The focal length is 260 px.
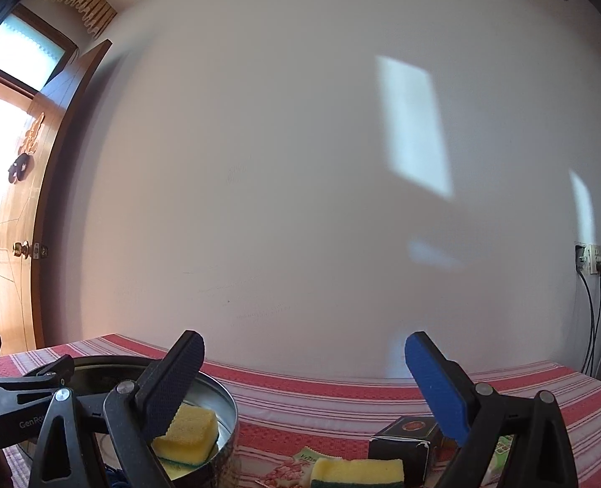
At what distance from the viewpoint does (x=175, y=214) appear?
1.789 feet

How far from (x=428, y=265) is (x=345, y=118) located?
34.5 cm

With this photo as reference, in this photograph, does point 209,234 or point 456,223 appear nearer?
point 456,223

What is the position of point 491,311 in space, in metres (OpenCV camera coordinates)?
(0.409, 0.137, 0.427)

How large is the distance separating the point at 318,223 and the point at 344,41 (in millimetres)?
507

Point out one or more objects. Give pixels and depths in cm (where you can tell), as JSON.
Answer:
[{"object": "loose sponge", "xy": [357, 484]}, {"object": "worktop", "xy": [322, 394], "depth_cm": 37.7}]

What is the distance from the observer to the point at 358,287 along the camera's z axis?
1.547 feet

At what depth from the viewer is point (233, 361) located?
492 millimetres

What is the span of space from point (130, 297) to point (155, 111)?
524 mm

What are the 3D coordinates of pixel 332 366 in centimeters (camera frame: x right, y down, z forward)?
(6.3, 24.0, 46.3)

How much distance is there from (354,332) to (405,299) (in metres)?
0.12

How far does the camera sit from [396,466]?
12.9 centimetres

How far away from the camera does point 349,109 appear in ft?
1.64

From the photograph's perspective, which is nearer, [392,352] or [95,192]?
[392,352]

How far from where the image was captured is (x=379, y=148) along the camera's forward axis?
483 millimetres

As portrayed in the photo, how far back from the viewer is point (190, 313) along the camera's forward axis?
1.702ft

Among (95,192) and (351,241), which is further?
(95,192)

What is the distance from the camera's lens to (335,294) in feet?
1.56
